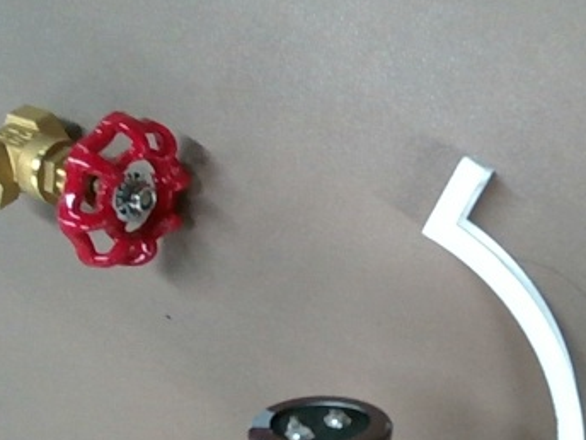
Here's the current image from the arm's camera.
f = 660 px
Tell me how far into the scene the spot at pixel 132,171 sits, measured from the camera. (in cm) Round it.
22 cm, roughly.
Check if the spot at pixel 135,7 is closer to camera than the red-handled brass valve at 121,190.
no
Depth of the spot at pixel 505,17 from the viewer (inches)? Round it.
About 8 in.
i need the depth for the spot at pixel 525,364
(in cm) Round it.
Depth: 21 cm.
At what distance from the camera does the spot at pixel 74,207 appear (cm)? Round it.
About 21 cm from the camera.
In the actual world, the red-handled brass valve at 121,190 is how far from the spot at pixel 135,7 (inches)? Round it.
Roughly 3 in.
